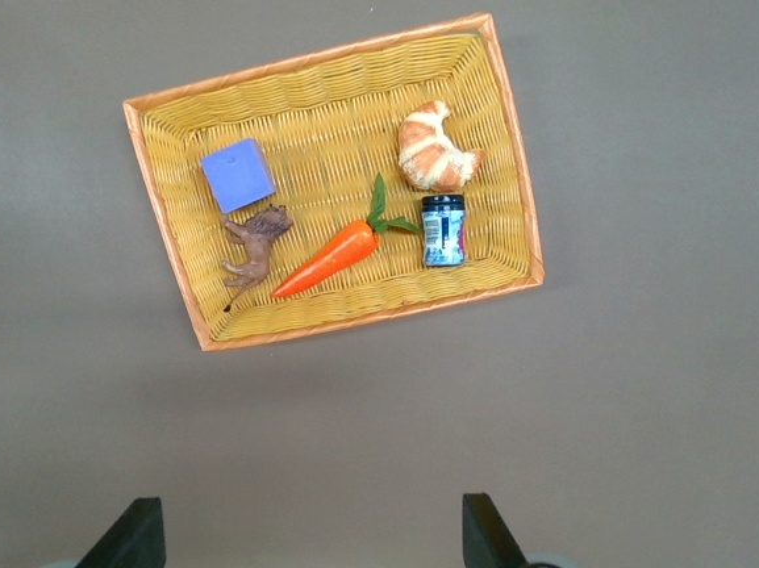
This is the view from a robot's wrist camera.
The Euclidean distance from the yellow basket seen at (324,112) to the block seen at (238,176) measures 12.6 cm.
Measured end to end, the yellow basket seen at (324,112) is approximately 38.5 cm.
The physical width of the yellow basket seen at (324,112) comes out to 27.4 cm.
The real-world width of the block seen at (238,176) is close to 6.3 cm.
